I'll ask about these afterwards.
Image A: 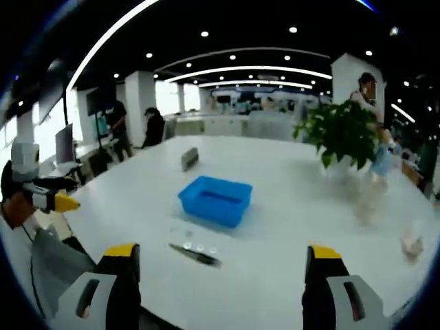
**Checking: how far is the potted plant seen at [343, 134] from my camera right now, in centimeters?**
About 34.5 cm from the camera.

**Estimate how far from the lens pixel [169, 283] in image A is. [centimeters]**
Estimated at 19.6 cm.

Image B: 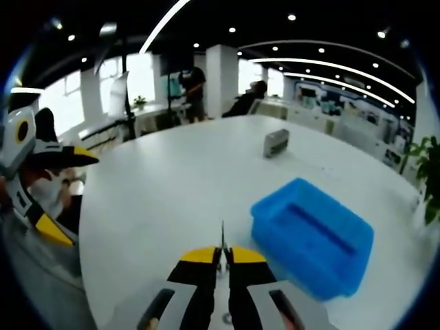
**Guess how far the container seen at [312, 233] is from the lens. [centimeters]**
18.2 cm.

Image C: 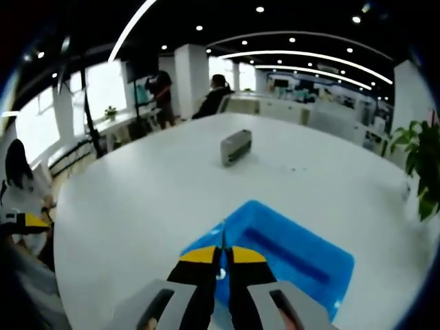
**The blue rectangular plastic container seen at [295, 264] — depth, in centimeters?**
Maybe 15.0 cm.

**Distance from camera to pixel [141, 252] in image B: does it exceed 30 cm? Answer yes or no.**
No

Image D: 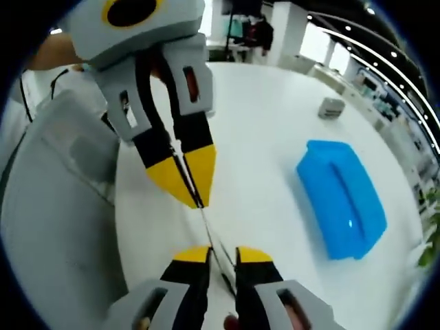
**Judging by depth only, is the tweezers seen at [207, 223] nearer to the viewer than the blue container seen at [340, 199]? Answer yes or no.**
Yes

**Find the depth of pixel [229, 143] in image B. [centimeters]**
Estimated at 49.1 cm.

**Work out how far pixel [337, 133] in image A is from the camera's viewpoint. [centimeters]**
Around 35.8 cm.

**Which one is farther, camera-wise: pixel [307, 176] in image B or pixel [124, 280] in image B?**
Pixel [307, 176] in image B, by depth.

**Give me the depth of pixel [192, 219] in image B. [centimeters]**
22.2 cm, roughly.

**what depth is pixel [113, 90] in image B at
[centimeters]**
Approximately 57.0 cm.

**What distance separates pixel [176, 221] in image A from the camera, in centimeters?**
About 34.9 cm from the camera.

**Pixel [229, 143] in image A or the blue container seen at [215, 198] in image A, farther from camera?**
Probably pixel [229, 143] in image A.

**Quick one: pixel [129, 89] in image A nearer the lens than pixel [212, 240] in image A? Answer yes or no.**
No

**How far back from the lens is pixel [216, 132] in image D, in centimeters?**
Close to 23.9 cm.

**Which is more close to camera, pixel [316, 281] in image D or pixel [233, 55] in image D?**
The closer one is pixel [316, 281] in image D.

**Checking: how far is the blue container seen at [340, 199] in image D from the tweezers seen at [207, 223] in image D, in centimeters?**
My estimate is 21.6 cm.

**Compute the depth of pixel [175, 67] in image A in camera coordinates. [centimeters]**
Pixel [175, 67] in image A sits about 350.4 cm away.

